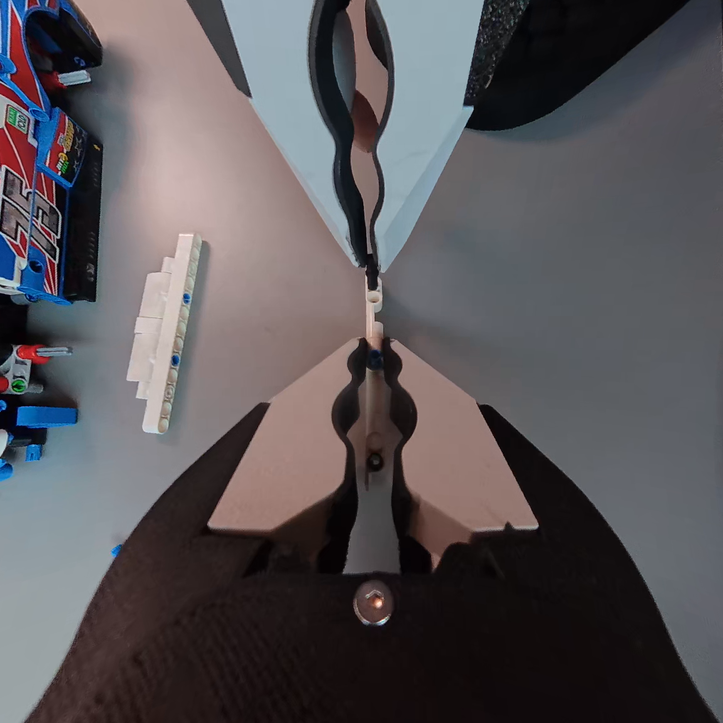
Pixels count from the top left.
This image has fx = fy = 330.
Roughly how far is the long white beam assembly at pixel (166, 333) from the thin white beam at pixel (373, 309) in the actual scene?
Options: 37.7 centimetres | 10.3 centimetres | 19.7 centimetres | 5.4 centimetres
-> 10.3 centimetres
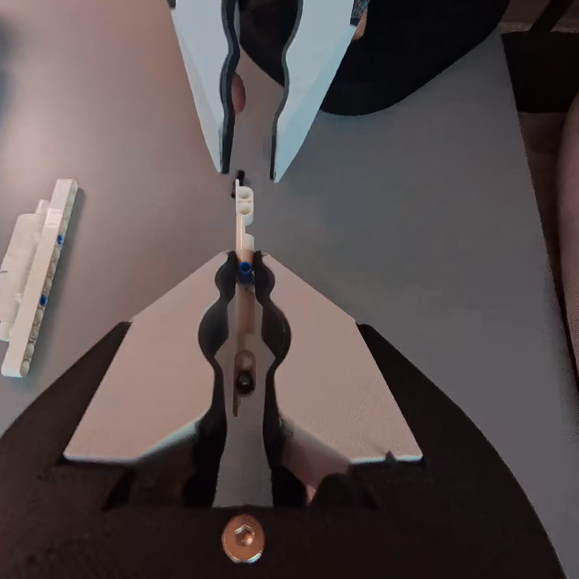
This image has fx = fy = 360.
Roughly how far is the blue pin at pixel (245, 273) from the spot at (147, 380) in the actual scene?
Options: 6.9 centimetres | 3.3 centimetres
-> 6.9 centimetres
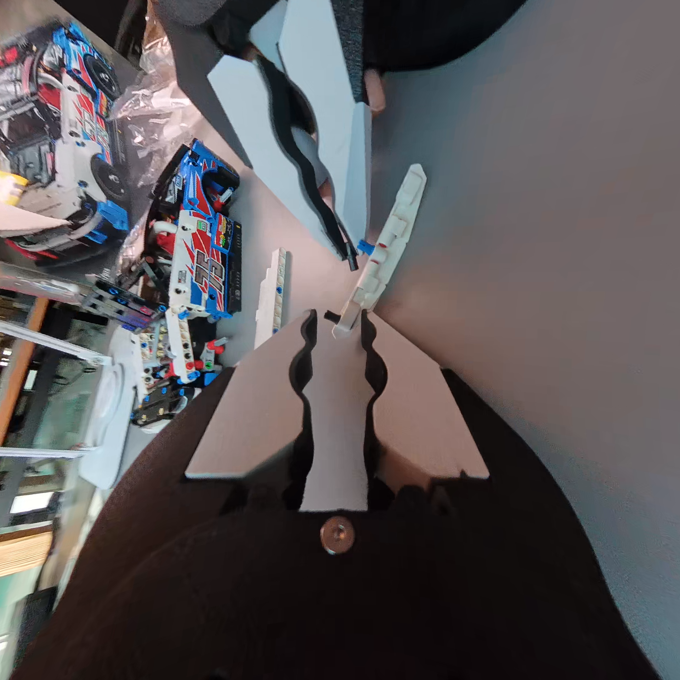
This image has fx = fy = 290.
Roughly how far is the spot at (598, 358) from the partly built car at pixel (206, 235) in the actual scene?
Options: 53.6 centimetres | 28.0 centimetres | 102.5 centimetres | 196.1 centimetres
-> 28.0 centimetres
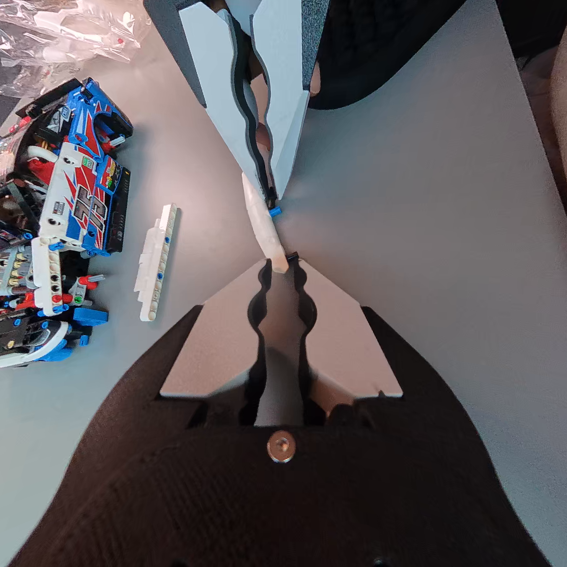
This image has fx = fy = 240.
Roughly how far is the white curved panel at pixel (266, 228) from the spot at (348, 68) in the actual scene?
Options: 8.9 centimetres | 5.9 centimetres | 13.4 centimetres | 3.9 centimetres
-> 13.4 centimetres
